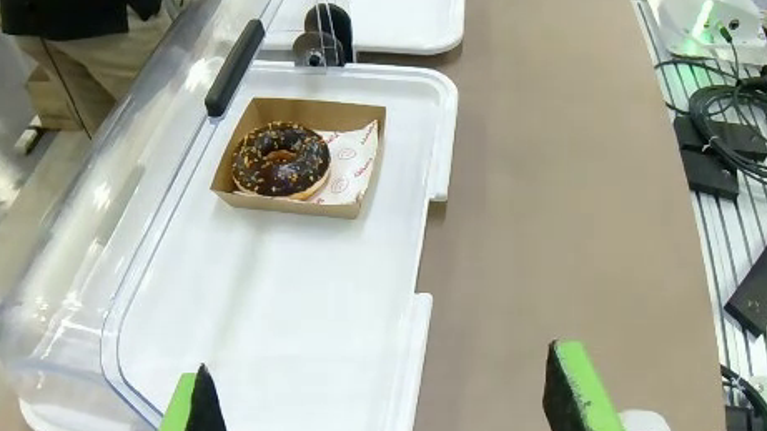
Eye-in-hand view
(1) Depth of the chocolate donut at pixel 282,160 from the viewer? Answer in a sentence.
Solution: From where the picture was taken, the chocolate donut at pixel 282,160 is about 0.561 m away.
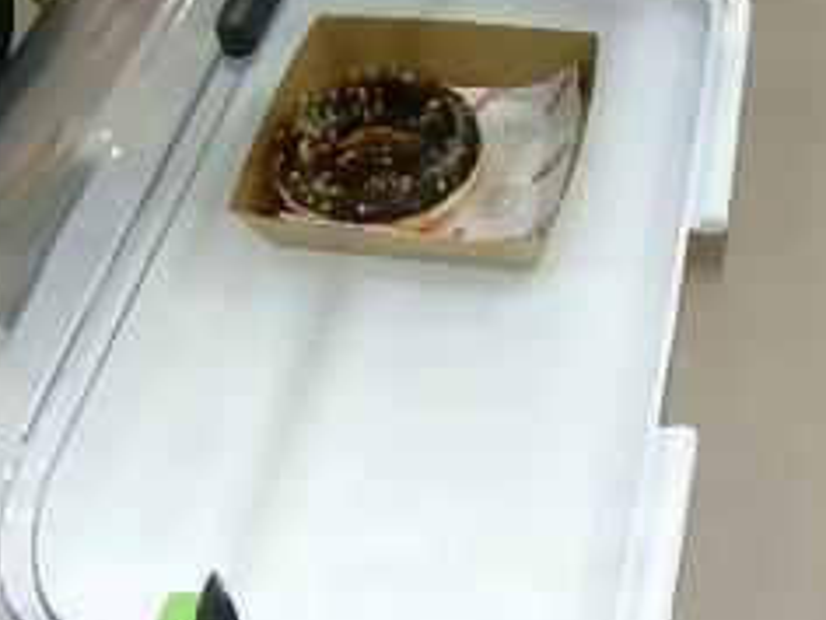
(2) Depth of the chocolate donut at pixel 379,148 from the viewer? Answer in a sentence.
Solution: From where the picture was taken, the chocolate donut at pixel 379,148 is about 0.560 m away.
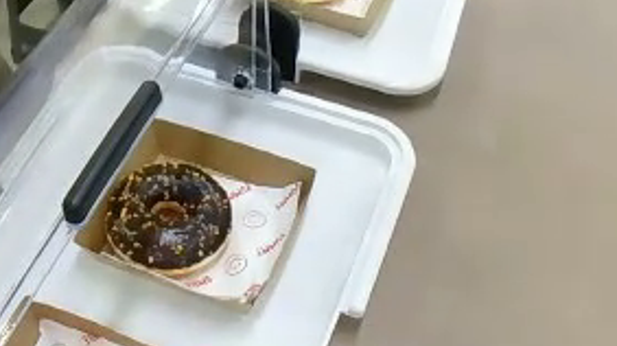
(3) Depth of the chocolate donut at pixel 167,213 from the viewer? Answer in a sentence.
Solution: From where the picture was taken, the chocolate donut at pixel 167,213 is about 0.577 m away.
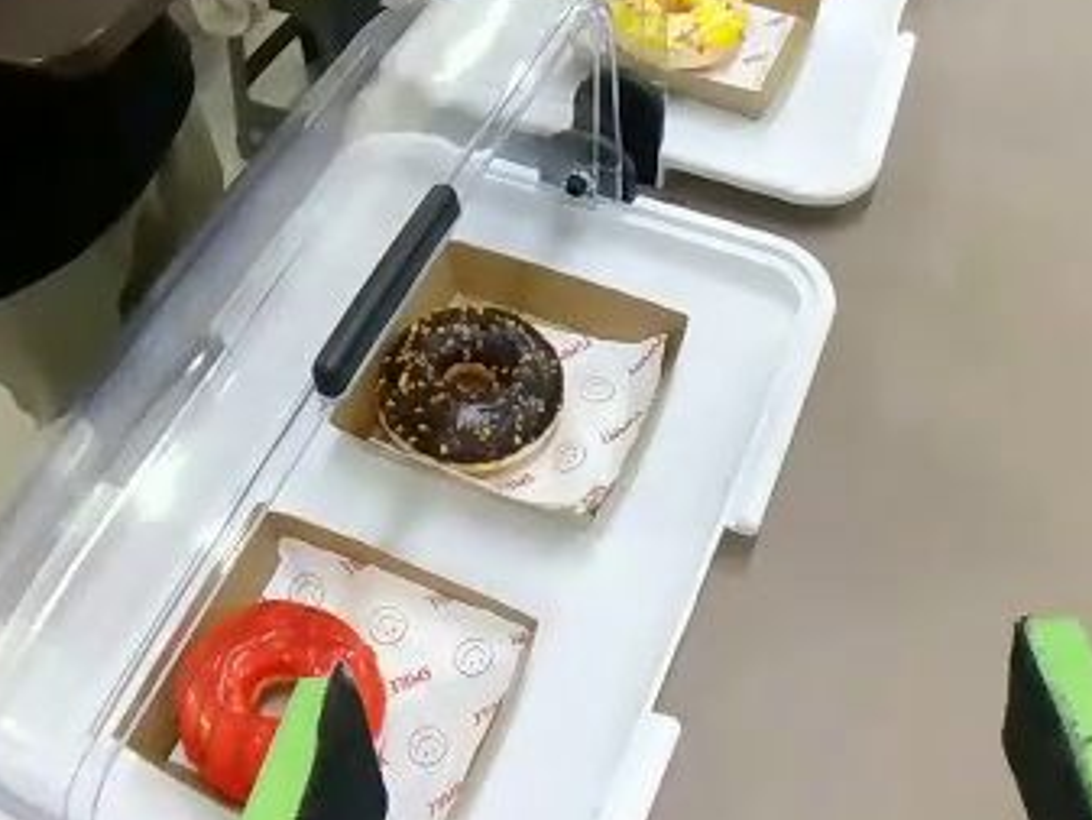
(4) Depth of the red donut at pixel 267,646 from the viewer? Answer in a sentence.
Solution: From where the picture was taken, the red donut at pixel 267,646 is about 0.483 m away.
